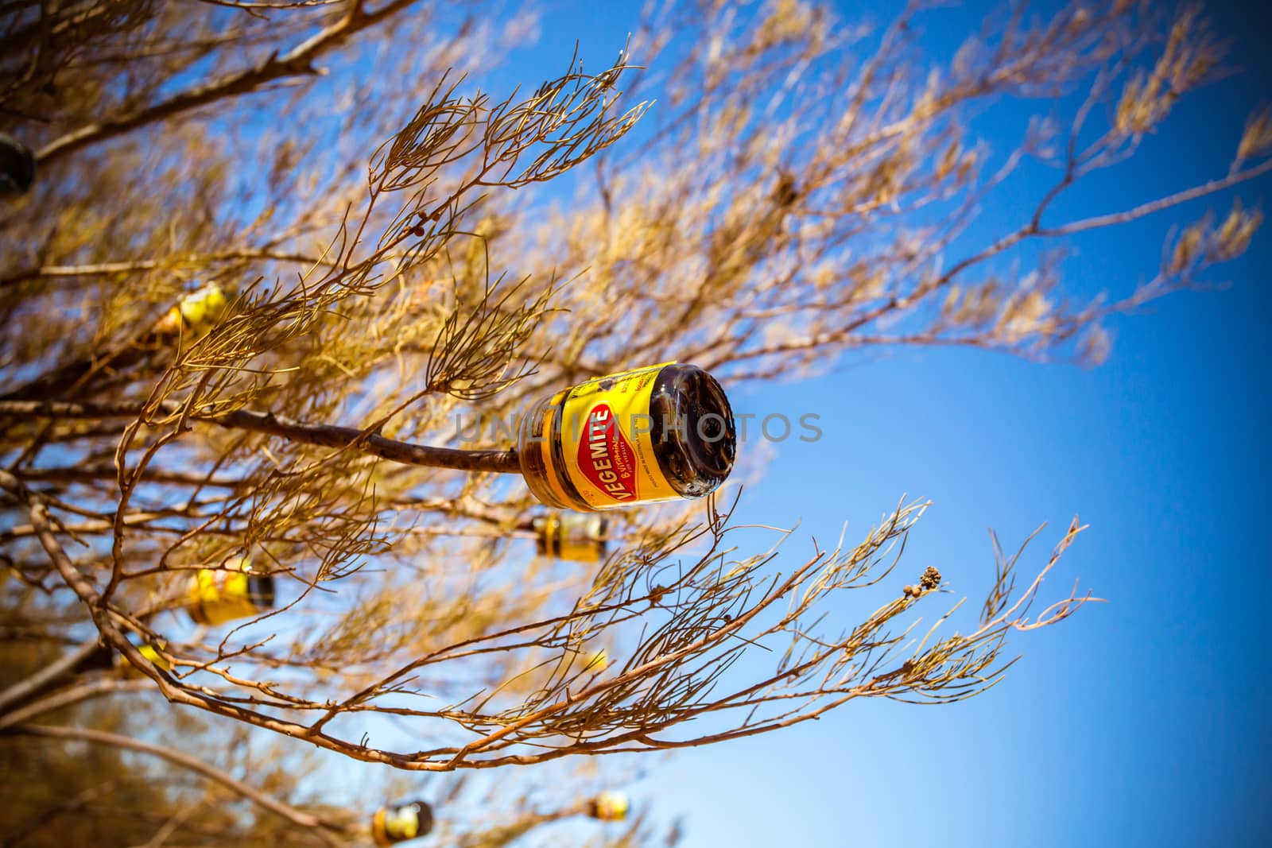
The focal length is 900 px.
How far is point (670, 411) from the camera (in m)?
0.453
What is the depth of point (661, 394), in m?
0.456
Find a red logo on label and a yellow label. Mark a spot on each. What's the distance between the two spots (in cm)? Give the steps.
Red logo on label: pixel (607, 455), depth: about 45.5 cm
Yellow label: pixel (614, 440), depth: about 45.3 cm
Gap in the image plane: about 0.8 cm
Depth gap = 45.5 - 45.3 = 0.2 cm
Distance = sqrt(gap in the image plane^2 + depth gap^2) = sqrt(0.8^2 + 0.2^2) = 0.8 cm
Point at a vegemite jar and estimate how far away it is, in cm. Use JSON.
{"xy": [630, 439], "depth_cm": 44.9}
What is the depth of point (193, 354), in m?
0.457
